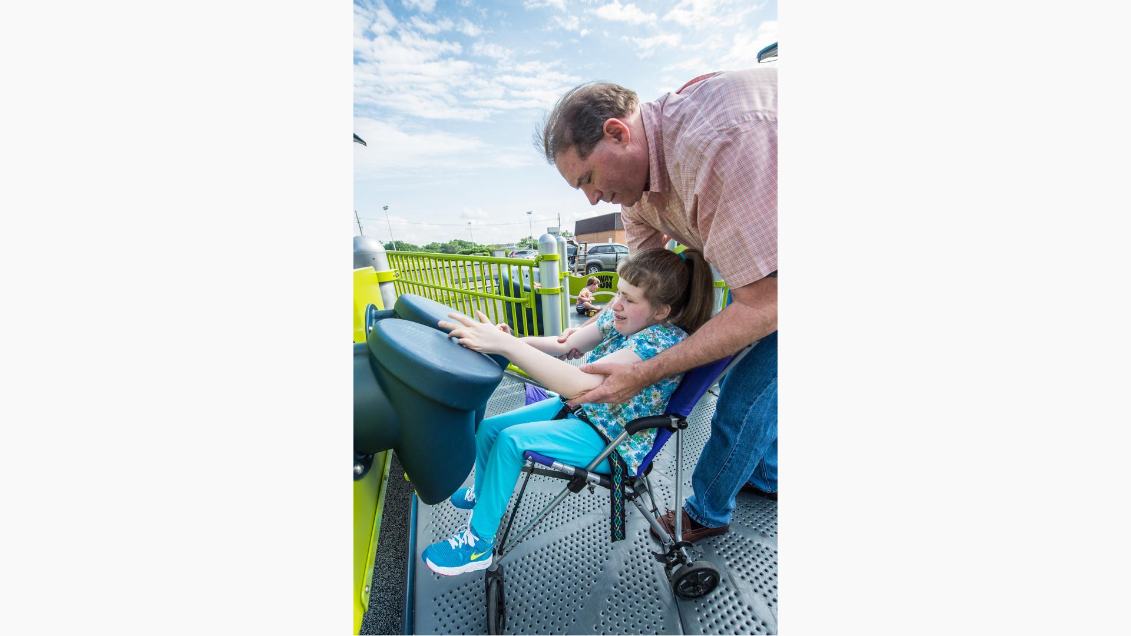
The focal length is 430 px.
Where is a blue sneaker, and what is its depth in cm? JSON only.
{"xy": [459, 553], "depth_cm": 114.2}
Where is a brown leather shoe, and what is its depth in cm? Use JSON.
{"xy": [688, 527], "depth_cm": 143.3}
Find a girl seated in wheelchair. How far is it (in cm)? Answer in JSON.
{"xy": [571, 438], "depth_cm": 116.3}
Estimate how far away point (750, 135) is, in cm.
94.4
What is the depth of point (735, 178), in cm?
94.5
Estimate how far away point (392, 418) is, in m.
0.836
